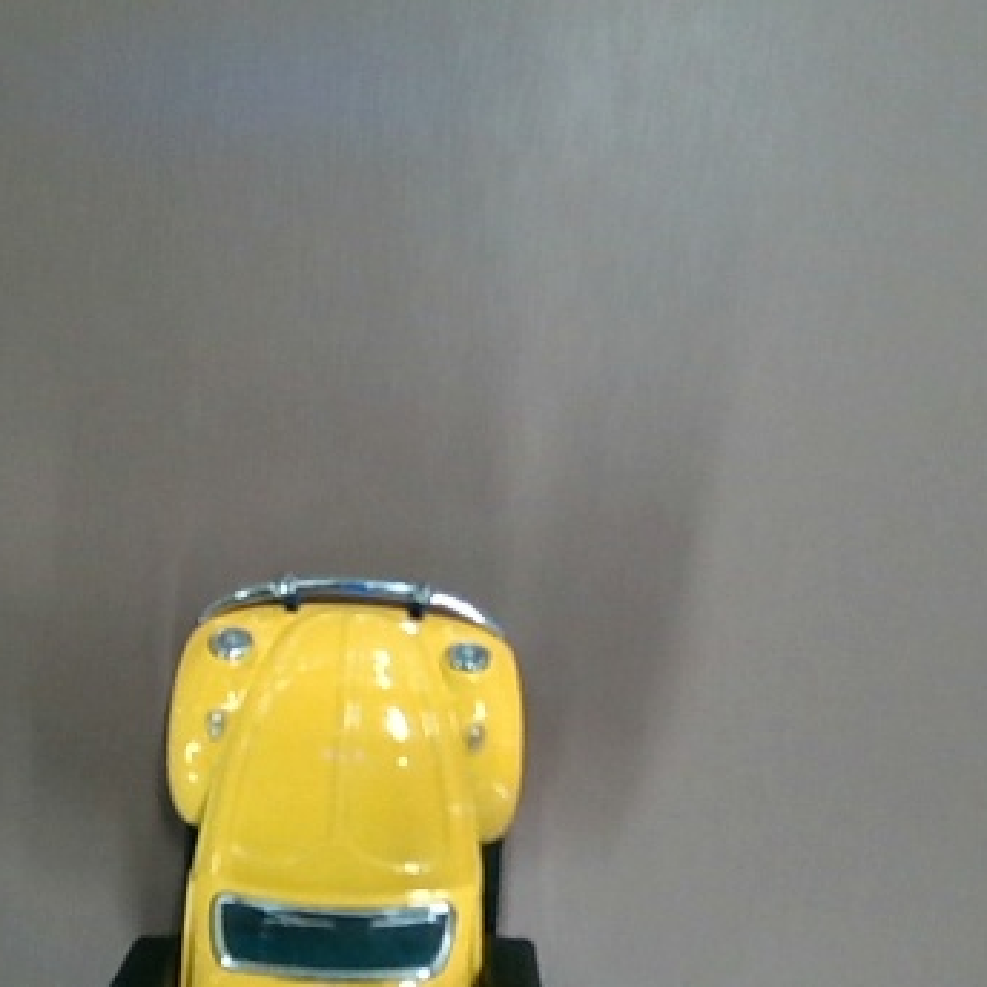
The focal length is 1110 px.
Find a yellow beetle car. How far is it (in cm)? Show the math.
Pixel: (342, 710)
Edges: (185, 931), (483, 931)
Span in the image = 483 − 185 = 298 px
True span ≈ 3.7 cm
Depth = focal length × true span / span in the image = 1110 × 3.7 / 298 = 13.8 cm
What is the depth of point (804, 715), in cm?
16.3
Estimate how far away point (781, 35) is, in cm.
15.0
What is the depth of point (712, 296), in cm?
15.4
